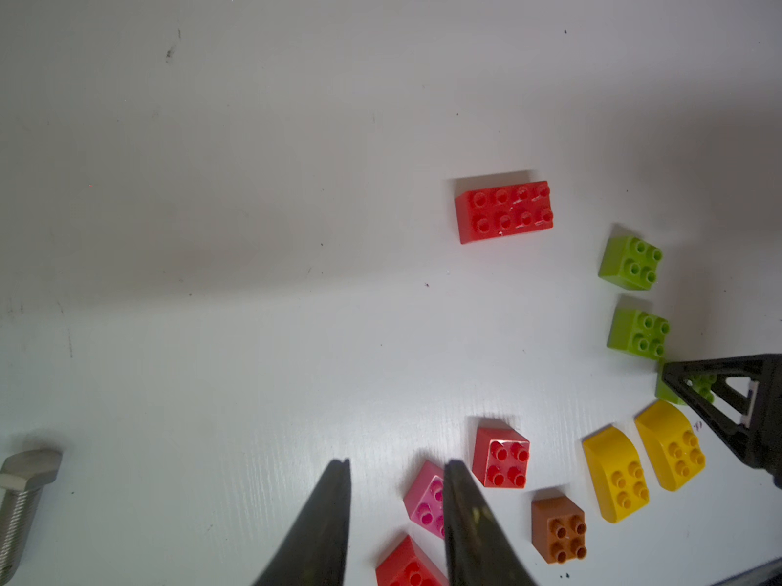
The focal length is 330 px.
In this photo, which edge of the green brick at (x=631, y=257) faces toward the bolt at (x=29, y=470): right or left? Answer: Left.
Would the green brick at (x=631, y=257) need a longer hook than the bolt at (x=29, y=470) to pull it in to the camera? Answer: Yes.
For which would a laser rangefinder at the camera measure a shorter light flight time: the bolt at (x=29, y=470) or the green brick at (x=631, y=257)? Answer: The bolt.
To guard the small red plastic brick at (x=508, y=210) against a sideways collision with the green brick at (x=631, y=257), on which side of the small red plastic brick at (x=508, y=210) should a bumper go, right or left? Answer: Right.
After trading the spots of the small red plastic brick at (x=508, y=210) and the bolt at (x=29, y=470), which way would the small red plastic brick at (x=508, y=210) have moved in the picture, right or left? Answer: Left.
